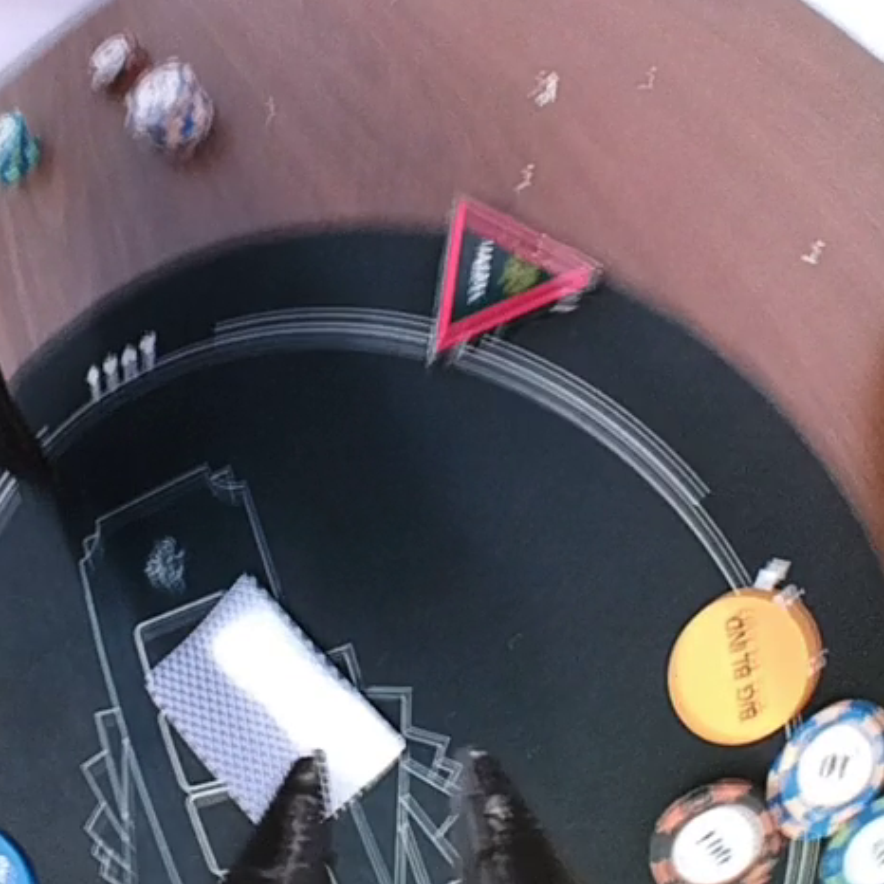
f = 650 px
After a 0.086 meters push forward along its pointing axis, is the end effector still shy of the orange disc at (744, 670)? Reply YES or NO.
NO
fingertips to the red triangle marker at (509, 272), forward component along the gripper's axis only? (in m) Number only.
0.17
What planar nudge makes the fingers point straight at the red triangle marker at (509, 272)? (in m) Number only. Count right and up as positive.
(0.04, 0.05)
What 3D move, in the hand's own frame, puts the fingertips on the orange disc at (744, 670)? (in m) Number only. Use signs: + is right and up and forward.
(0.11, -0.05, 0.07)
